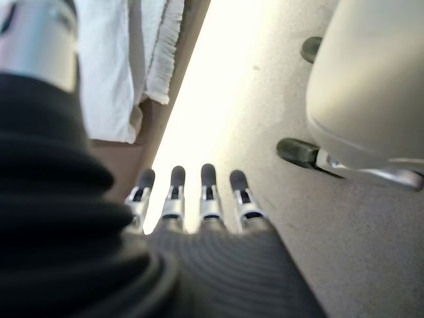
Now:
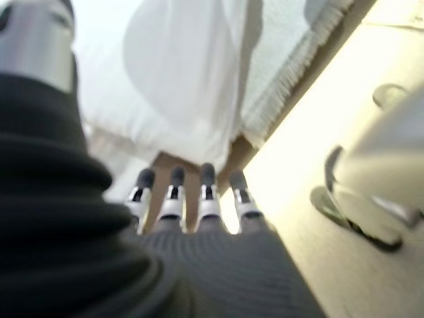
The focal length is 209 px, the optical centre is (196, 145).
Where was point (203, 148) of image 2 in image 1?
[113, 118]
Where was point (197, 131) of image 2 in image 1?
[100, 105]
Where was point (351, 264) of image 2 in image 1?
[254, 166]
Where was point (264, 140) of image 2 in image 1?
[169, 96]
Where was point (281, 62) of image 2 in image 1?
[157, 23]
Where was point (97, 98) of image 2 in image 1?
out of view
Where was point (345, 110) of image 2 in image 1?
[229, 53]
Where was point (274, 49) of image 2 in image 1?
[145, 12]
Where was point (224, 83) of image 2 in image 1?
[107, 55]
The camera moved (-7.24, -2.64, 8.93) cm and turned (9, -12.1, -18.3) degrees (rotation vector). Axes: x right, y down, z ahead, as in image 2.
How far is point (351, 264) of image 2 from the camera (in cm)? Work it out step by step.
Same point in image 1: (254, 166)
Lens distortion: too large to triangulate
Depth by eye ≈ 43.1 cm
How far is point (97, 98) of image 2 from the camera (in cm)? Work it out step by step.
Same point in image 1: out of view, so can't triangulate
Depth by eye ≈ 36.4 cm
